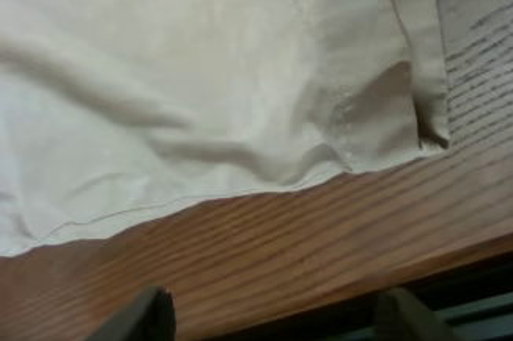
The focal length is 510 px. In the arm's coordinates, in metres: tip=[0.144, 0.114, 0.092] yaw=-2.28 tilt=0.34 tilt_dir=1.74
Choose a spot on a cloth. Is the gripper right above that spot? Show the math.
Cloth: at (107, 32)
Going straight down, the gripper lands at: (340, 41)
Offset right in the image ≈ -0.088 m
Offset up in the image ≈ -0.008 m
Image right, in the arm's axes = (cos(yaw), sin(yaw)) = (cos(-2.28), sin(-2.28)) = (-0.651, -0.759)
Image up, in the arm's axes = (-sin(yaw), cos(yaw)) = (0.759, -0.651)
Move = offset right × image right + offset up × image up = -0.088 × (-0.651, -0.759) + (-0.008) × (0.759, -0.651) = (0.051, 0.072) m
Target = tip + move = (0.144, 0.114) + (0.051, 0.072) = (0.195, 0.186) m
Length of the move = √(0.051² + 0.072²) = 0.088 m
Lined up (within 0.02 m)? 0.088 ≥ 0.02, so no
